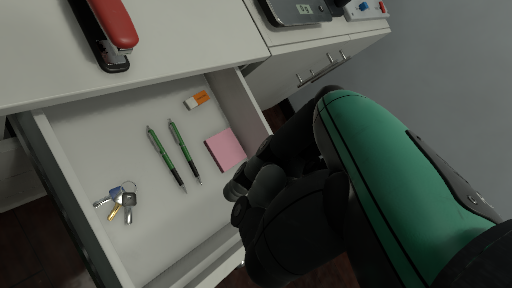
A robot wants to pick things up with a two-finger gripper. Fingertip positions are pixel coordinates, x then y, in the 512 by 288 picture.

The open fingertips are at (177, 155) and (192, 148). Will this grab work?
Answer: Yes

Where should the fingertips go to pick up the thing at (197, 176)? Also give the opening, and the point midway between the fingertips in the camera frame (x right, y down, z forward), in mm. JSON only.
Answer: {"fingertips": [[177, 154], [192, 148]], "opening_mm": 37, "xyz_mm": [-135, 15, 578]}

